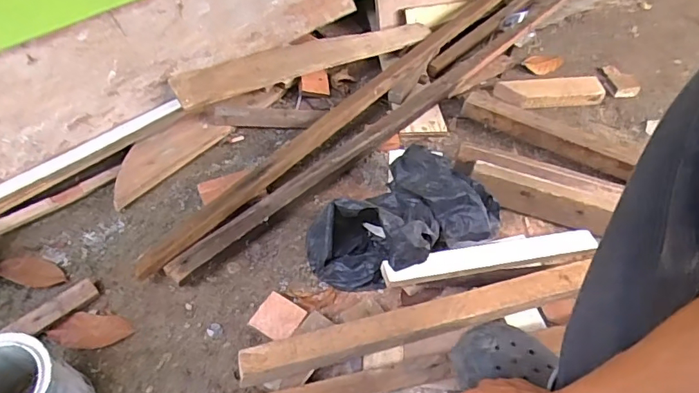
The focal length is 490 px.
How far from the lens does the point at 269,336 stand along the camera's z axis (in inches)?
26.31

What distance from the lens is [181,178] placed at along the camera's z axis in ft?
2.692

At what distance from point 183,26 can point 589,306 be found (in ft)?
2.536

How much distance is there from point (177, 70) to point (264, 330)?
0.496 m

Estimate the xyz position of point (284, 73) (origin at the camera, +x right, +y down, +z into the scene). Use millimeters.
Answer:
(-122, -231, 924)

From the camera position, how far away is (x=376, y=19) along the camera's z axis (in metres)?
1.092

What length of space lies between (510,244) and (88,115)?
717 millimetres

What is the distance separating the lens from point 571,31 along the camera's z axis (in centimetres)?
125.8

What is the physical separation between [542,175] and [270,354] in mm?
548

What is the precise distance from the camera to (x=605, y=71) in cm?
116.4

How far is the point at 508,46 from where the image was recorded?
1.145 metres

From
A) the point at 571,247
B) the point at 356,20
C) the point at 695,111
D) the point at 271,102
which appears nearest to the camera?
the point at 695,111

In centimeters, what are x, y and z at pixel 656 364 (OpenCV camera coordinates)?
(21.4, 11.7, 34.2)

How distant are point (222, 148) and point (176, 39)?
0.672 feet

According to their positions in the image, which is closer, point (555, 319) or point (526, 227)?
point (555, 319)

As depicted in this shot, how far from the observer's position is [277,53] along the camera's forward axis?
942 mm

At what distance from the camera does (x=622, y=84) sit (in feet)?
3.720

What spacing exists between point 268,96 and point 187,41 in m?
0.172

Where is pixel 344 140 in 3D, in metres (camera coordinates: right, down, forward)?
(-0.010, -0.103, 0.909)

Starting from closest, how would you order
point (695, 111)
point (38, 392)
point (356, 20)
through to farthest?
point (695, 111), point (38, 392), point (356, 20)

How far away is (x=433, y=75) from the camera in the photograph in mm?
1043

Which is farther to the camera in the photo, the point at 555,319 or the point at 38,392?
the point at 555,319

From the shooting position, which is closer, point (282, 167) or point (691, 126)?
point (691, 126)
